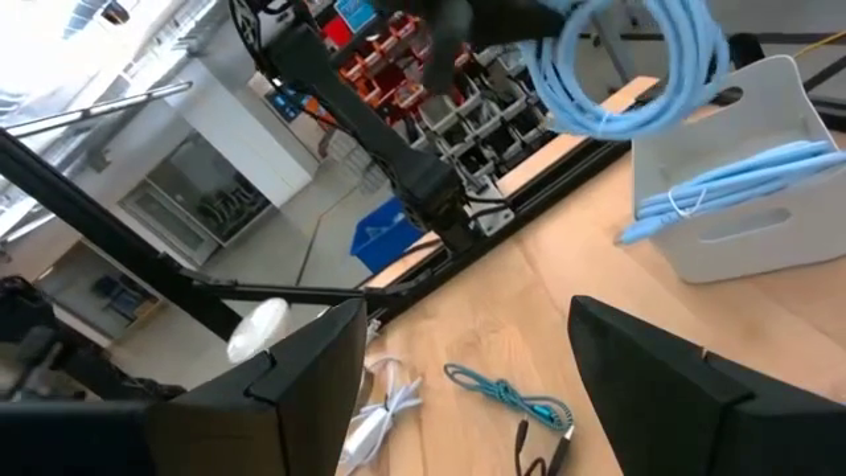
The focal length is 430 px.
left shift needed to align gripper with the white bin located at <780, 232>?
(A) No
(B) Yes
A

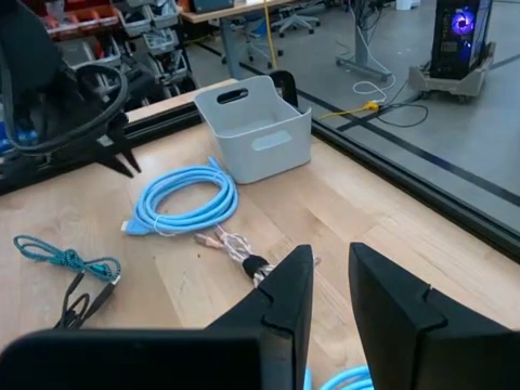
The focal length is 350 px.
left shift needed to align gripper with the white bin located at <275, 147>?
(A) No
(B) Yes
B

